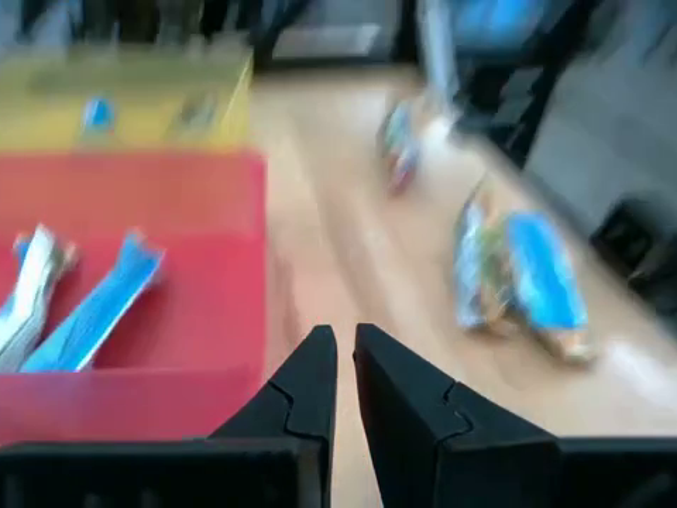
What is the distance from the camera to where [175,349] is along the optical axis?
0.25m

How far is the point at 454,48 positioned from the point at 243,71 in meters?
0.33

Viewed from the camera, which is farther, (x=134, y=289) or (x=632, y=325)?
(x=632, y=325)

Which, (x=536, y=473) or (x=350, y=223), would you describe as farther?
(x=350, y=223)

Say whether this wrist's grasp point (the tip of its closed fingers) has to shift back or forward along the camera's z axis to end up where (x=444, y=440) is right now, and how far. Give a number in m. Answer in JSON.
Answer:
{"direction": "back", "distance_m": 0.051}

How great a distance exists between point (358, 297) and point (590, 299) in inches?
5.97

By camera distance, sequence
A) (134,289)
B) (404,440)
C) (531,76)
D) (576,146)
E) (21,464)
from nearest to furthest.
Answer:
(21,464) < (404,440) < (134,289) < (531,76) < (576,146)

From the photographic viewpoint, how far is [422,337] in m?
0.28

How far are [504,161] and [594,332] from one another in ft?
0.69

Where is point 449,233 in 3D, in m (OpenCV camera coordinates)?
(0.084, -0.016, 0.359)

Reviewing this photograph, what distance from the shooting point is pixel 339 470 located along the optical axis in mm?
213

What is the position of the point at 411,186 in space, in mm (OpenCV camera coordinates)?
(62, -58, 408)

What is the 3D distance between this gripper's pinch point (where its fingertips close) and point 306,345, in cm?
1.9

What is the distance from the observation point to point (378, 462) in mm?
87

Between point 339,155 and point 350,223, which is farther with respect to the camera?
point 339,155

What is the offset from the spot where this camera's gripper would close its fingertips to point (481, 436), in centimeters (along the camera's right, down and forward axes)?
(1.8, 0.3, -5.1)

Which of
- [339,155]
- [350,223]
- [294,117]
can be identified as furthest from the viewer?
[294,117]

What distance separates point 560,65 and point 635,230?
447mm

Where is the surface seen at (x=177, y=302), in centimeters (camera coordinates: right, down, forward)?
(-10.3, 3.1, 28.3)

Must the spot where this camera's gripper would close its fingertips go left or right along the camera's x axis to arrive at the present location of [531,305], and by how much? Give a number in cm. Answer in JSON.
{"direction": "right", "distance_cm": 11.3}

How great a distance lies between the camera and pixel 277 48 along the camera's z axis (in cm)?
60.2

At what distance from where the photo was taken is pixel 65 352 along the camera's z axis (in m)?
0.22

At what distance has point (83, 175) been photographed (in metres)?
0.29

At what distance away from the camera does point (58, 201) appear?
0.995ft

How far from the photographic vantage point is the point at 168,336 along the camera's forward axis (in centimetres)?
26.1

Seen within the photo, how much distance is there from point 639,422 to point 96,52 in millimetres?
562

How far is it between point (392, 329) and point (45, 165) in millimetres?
251
